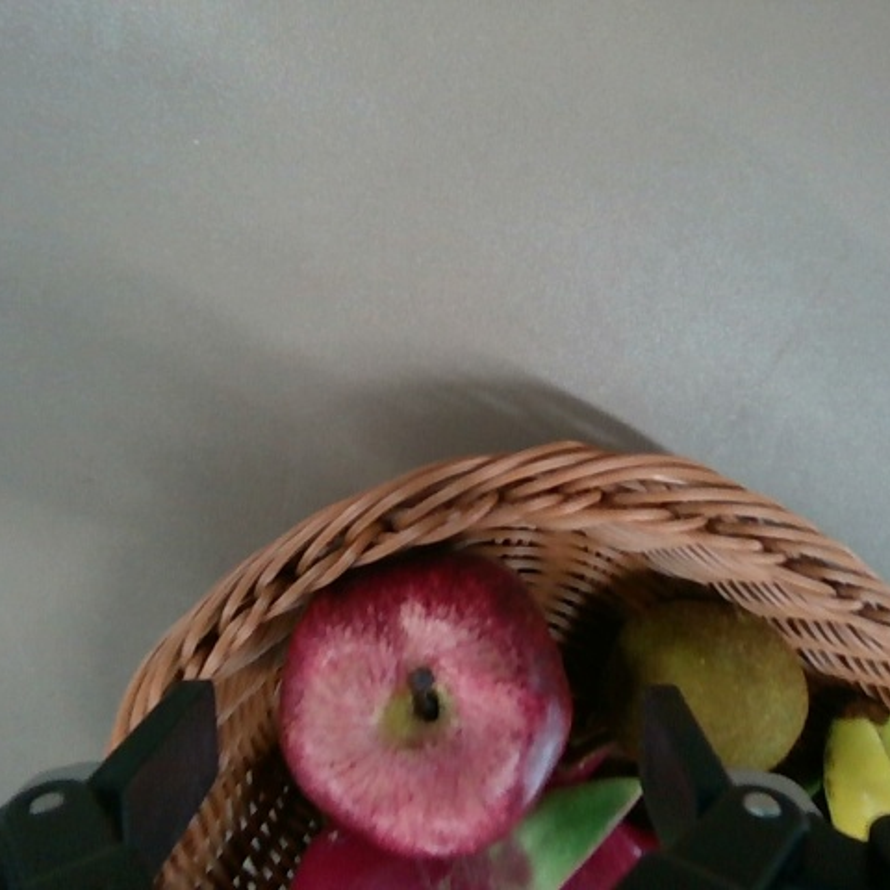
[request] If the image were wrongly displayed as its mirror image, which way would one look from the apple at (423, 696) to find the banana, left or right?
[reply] left
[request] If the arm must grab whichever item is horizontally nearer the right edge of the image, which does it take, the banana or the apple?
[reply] the banana
